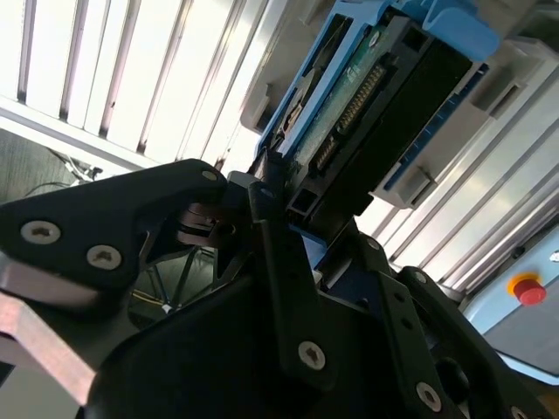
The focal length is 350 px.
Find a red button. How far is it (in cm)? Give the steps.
Position in the image: (530, 292)
Opposite edges: (520, 301), (538, 283)
Span in pixels = √((538 − 520)² + (301 − 283)²) = 25 px
Real span ≈ 2.9 cm
Depth = focal length × real span ÷ span in pixels = 350 × 2.9 ÷ 25 = 40.6 cm
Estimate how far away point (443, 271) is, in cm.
44.0
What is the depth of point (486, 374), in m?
0.088
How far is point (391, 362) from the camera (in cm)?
7.4
